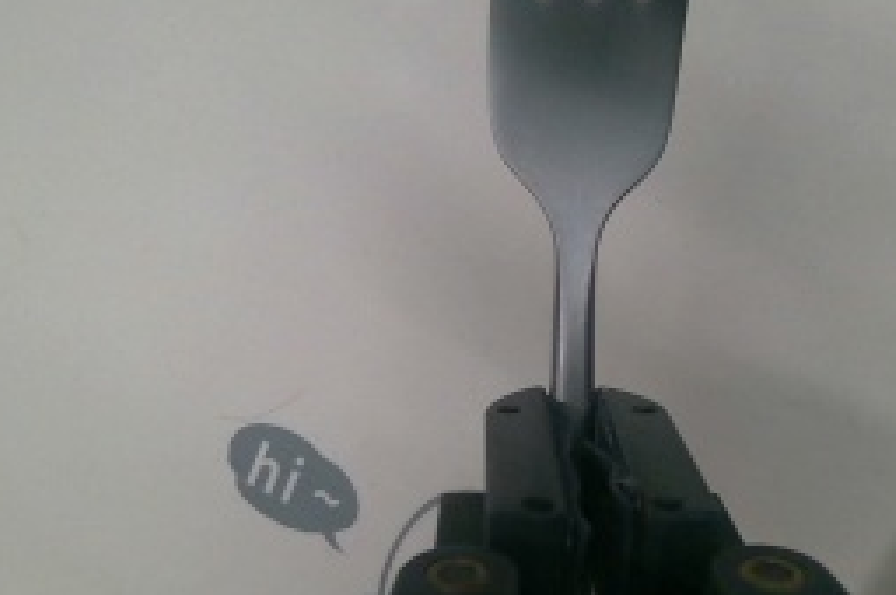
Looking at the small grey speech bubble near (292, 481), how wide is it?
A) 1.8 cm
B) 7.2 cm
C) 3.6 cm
A
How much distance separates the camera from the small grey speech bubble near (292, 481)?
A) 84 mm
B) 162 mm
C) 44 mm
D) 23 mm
B
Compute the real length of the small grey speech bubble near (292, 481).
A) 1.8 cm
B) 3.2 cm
B
